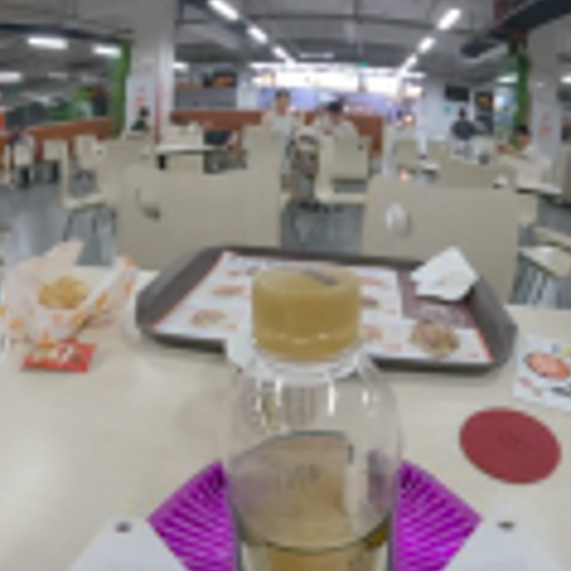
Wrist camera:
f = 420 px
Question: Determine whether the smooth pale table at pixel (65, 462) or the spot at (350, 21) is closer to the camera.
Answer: I'd say the smooth pale table at pixel (65, 462).

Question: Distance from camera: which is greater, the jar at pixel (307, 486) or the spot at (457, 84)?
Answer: That's the spot at (457, 84).

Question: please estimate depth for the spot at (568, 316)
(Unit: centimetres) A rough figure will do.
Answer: Maybe 51cm.

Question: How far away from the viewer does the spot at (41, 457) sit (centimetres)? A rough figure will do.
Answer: I'd estimate 26cm.

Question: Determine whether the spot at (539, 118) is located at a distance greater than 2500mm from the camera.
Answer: yes

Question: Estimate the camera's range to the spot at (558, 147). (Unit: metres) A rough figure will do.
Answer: Looks like 5.35m.

